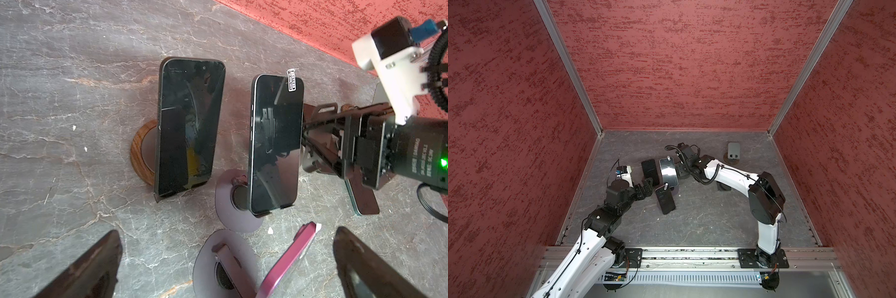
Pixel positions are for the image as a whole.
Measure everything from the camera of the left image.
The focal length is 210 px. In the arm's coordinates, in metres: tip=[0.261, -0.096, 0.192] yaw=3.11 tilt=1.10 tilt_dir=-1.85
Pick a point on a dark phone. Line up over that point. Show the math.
Dark phone: at (365, 199)
Where the gripper would land: (149, 258)
Error right in the picture ≈ 0.401 m
Error up in the picture ≈ 0.097 m
Picture right, in the arm's axes = (cos(yaw), sin(yaw)) = (cos(3.11), sin(3.11)) = (-1.000, 0.032)
Picture up, in the arm's axes = (-sin(yaw), cos(yaw)) = (-0.032, -1.000)
Move = error right × picture right + error up × picture up = 0.401 × (-1.000, 0.032) + 0.097 × (-0.032, -1.000) = (-0.404, -0.084) m
New position = tip + move = (0.261, -0.096) + (-0.404, -0.084) = (-0.143, -0.180) m
Distance to move = √((-0.404)² + (-0.084)²) = 0.413 m
Already lined up (within 0.02 m)? 0.413 ≥ 0.02, so no
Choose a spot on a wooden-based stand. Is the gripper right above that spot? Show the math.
Wooden-based stand: at (140, 147)
Where the gripper would land: (149, 258)
Error right in the picture ≈ -0.035 m
Error up in the picture ≈ 0.114 m
Picture right, in the arm's axes = (cos(yaw), sin(yaw)) = (cos(3.11), sin(3.11)) = (-1.000, 0.032)
Picture up, in the arm's axes = (-sin(yaw), cos(yaw)) = (-0.032, -1.000)
Move = error right × picture right + error up × picture up = -0.035 × (-1.000, 0.032) + 0.114 × (-0.032, -1.000) = (0.031, -0.115) m
New position = tip + move = (0.261, -0.096) + (0.031, -0.115) = (0.292, -0.211) m
Distance to move = √(0.031² + (-0.115)²) = 0.119 m
Lined up (within 0.02 m)? 0.119 ≥ 0.02, so no
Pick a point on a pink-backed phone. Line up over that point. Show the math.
Pink-backed phone: at (284, 261)
Where the gripper would land: (149, 258)
Error right in the picture ≈ 0.066 m
Error up in the picture ≈ -0.006 m
Picture right, in the arm's axes = (cos(yaw), sin(yaw)) = (cos(3.11), sin(3.11)) = (-1.000, 0.032)
Picture up, in the arm's axes = (-sin(yaw), cos(yaw)) = (-0.032, -1.000)
Move = error right × picture right + error up × picture up = 0.066 × (-1.000, 0.032) + (-0.006) × (-0.032, -1.000) = (-0.066, 0.008) m
New position = tip + move = (0.261, -0.096) + (-0.066, 0.008) = (0.195, -0.088) m
Distance to move = √((-0.066)² + 0.008²) = 0.066 m
Already lined up (within 0.02 m)? 0.066 ≥ 0.02, so no
